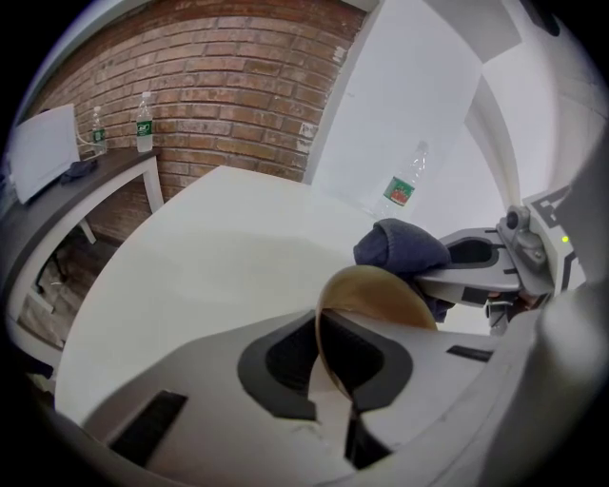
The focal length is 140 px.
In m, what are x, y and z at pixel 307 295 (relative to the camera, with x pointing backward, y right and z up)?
(-0.149, -0.003, -0.060)

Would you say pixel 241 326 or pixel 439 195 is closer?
pixel 241 326

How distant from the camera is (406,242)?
0.11 m

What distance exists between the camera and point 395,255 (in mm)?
110

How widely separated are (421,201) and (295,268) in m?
0.55

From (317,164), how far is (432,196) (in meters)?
0.47

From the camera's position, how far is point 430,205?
479 mm

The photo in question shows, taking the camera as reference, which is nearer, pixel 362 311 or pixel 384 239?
pixel 384 239

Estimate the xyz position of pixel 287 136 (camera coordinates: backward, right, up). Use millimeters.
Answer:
(-439, -82, 369)

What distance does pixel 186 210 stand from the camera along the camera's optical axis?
0.17 m

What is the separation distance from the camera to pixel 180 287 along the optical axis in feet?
0.34

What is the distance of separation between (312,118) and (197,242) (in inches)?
20.37

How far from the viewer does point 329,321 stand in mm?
94

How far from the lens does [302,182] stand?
1.808 feet

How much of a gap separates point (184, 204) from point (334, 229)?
10.21 inches

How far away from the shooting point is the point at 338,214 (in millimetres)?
311

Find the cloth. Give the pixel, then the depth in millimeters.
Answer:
(401, 249), 110 millimeters

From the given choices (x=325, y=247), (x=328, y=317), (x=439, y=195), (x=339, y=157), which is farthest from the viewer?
(x=439, y=195)
